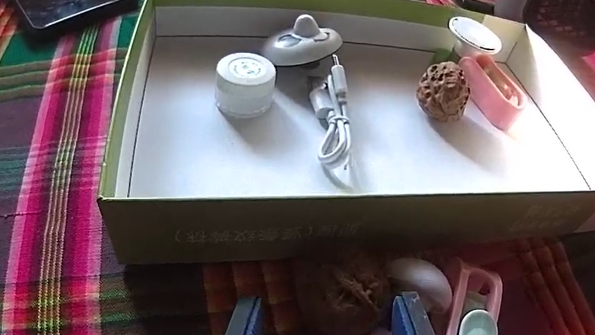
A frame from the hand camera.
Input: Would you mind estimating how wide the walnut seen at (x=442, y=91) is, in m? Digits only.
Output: 0.026
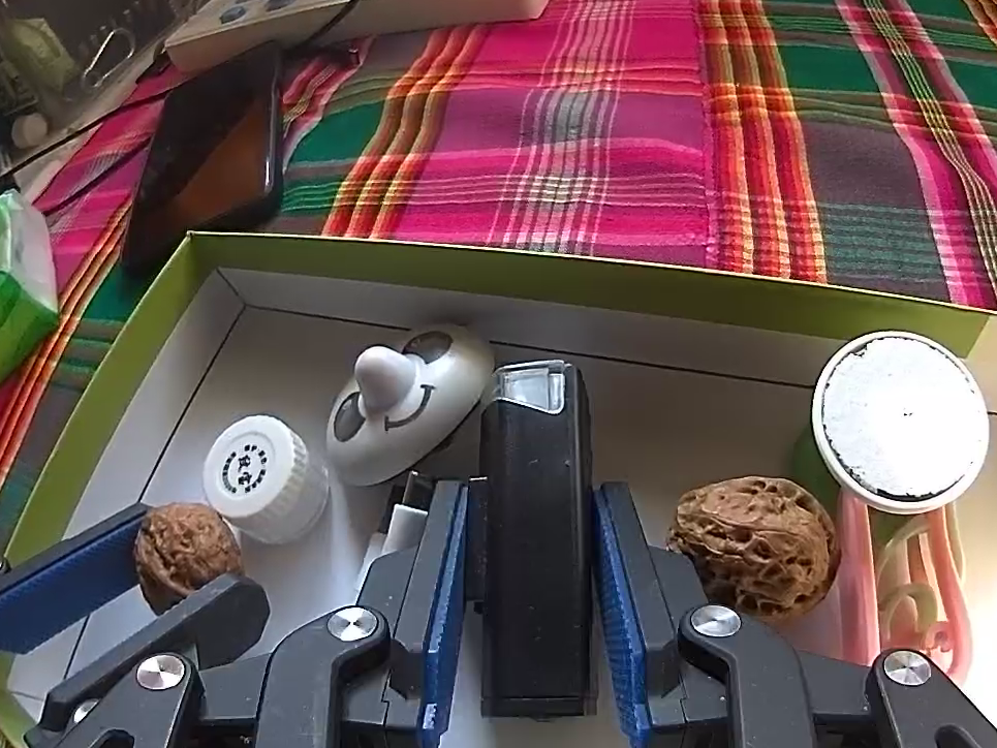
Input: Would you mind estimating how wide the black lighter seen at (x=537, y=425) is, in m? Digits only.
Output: 0.018
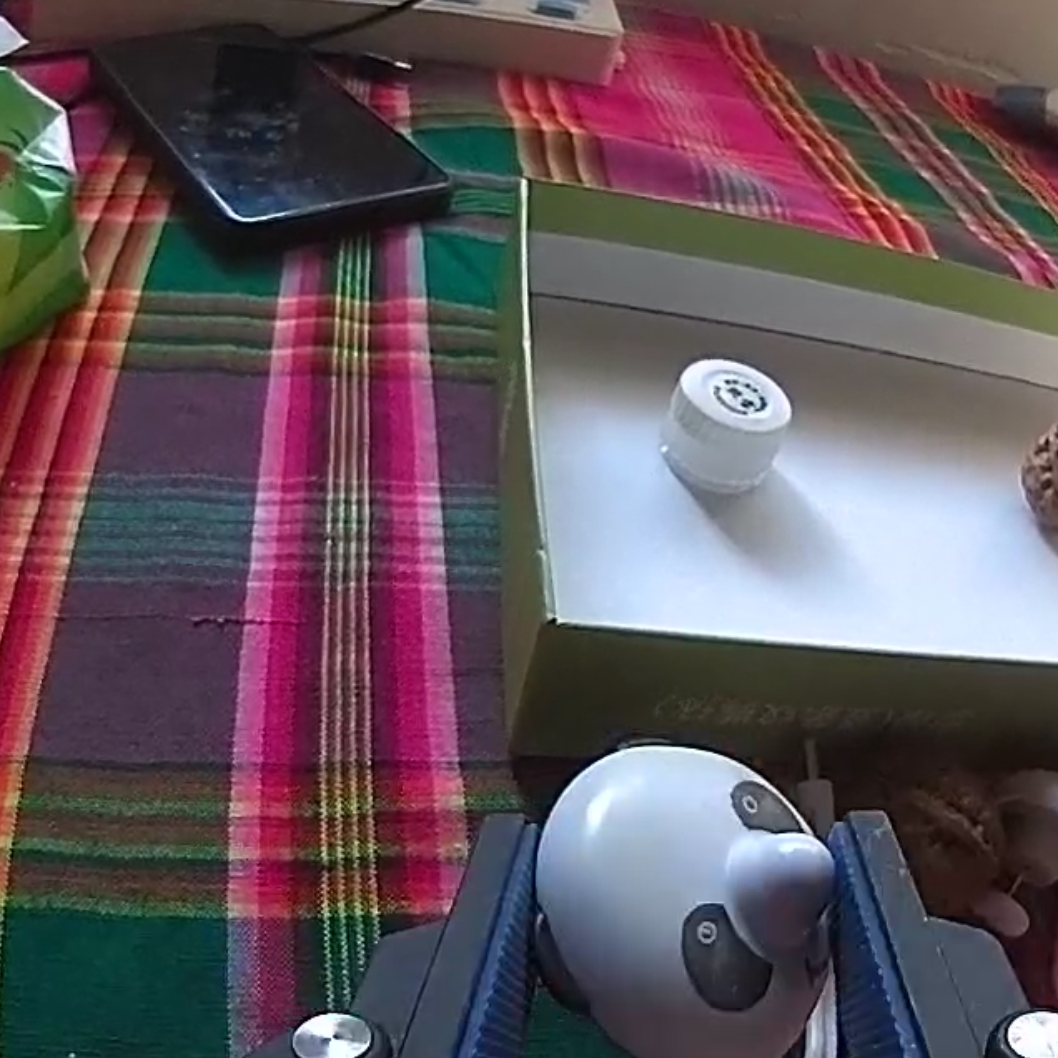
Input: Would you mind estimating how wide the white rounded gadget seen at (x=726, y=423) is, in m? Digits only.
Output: 0.026
